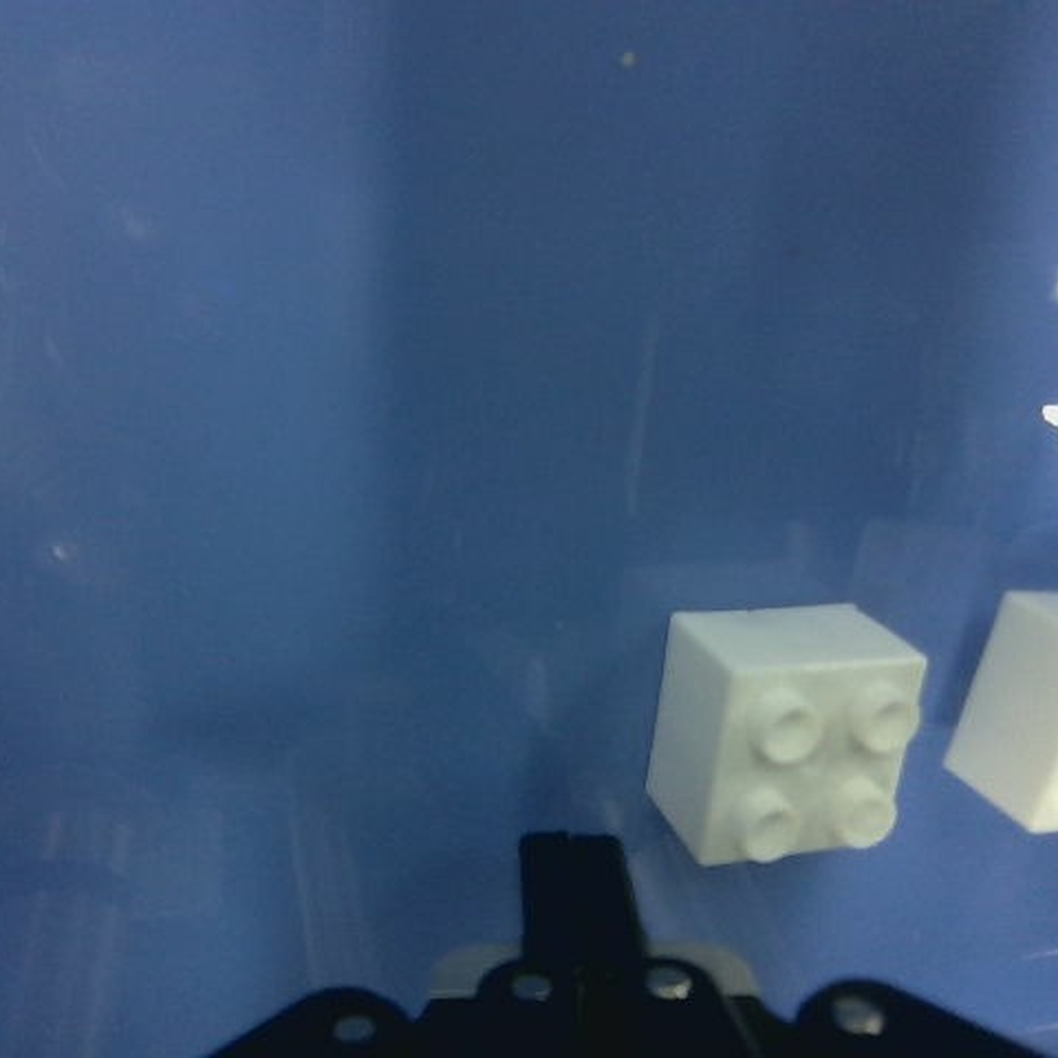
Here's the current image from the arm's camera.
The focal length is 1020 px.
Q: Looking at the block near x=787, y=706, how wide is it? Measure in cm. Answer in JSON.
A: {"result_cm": 3.8}
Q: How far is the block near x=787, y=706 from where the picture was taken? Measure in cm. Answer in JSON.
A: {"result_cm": 13.9}
